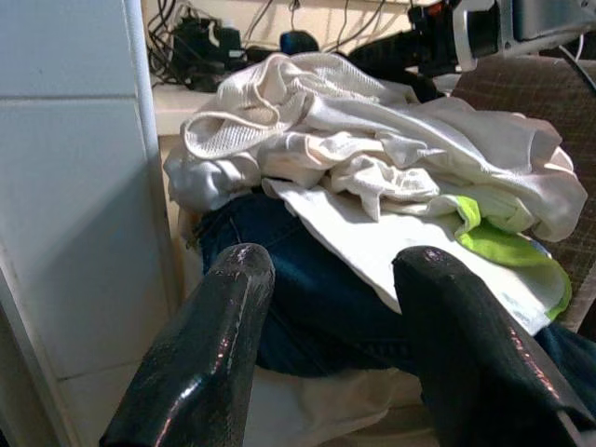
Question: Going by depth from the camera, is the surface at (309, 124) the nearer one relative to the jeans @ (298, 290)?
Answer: No.

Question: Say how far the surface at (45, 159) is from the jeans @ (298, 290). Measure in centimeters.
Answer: 23.4 cm.

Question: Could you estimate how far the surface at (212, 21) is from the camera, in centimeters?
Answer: 91.7 cm.

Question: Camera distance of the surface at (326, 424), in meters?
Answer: 0.271 m.

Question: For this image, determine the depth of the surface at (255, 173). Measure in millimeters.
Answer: 283 mm.

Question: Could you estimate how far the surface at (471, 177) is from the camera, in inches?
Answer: 10.7 in.

